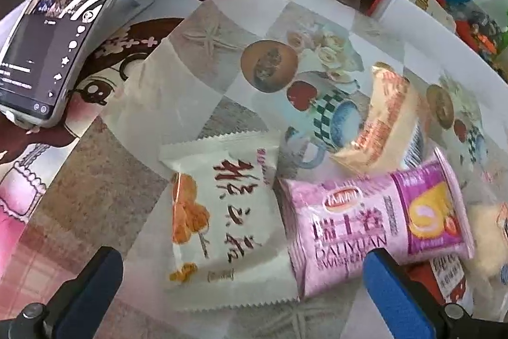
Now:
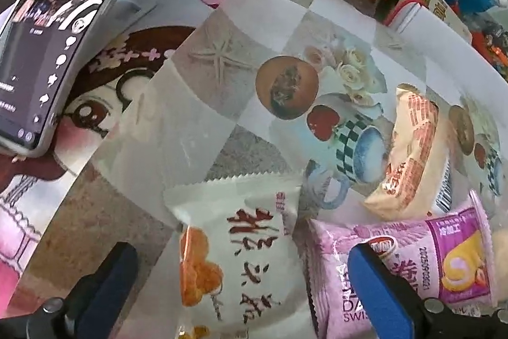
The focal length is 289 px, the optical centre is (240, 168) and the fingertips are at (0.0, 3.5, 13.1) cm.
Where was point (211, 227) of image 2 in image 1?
[199, 174]
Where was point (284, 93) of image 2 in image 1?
[266, 70]
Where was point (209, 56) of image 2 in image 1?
[200, 38]
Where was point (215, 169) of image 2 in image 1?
[205, 131]
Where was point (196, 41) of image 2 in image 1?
[189, 26]
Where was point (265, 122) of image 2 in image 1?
[249, 94]
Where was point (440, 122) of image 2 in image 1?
[409, 92]
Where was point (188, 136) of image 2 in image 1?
[181, 103]
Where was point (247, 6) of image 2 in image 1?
out of view
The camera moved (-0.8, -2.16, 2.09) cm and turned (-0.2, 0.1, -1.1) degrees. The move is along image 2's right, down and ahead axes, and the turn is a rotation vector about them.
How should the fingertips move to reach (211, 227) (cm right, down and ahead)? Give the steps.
In image 1: (199, 174)
Lens distortion: small
With the camera's turn undone = (199, 174) rotated by (0.2, -0.1, 1.1) degrees = (198, 172)
Parallax in y = 172 − 227 = -55 px
Pixels from centre = 172 − 168 = 4 px
Depth = (focal length × move down − pixels from centre × move ahead) ÷ parallax = (289 × (-2.16) − 4 × 2.09) ÷ (-55) = (-624.24 − 8.36) ÷ (-55) = -632.6 ÷ (-55) = 11.5 cm
Right of the camera = (x − centre x) × depth ÷ focal length = (211 − 240) × 11.5 ÷ 289 = -1.2 cm
Down from the camera = (y − centre y) × depth ÷ focal length = (227 − 168) × 11.5 ÷ 289 = 2.3 cm
Offset = (right, down, depth) − fingertips = (-1.2, 2.3, 11.5) − (0.0, 3.5, 13.1) = (-1.2, -1.2, -1.6) cm
Would closing now pinch that exact spot? maybe
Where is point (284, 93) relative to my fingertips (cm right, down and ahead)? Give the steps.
In image 1: (266, 70)
Lens distortion: small
With the camera's turn undone = (266, 70) rotated by (0.2, -0.1, 1.1) degrees = (267, 69)
Parallax in y = 69 − 93 = -24 px
Pixels from centre = 69 − 168 = -99 px
Depth = (focal length × move down − pixels from centre × move ahead) ÷ parallax = (289 × (-2.16) − (-99) × 2.09) ÷ (-24) = (-624.24 − (-206.91)) ÷ (-24) = -417.33 ÷ (-24) = 17.4 cm
Right of the camera ≈ 2.7 cm
Down from the camera ≈ -4.7 cm
Offset = (right, down, depth) − fingertips = (2.7, -4.7, 17.4) − (0.0, 3.5, 13.1) = (2.7, -8.2, 4.3) cm
Would closing now pinch that exact spot? no
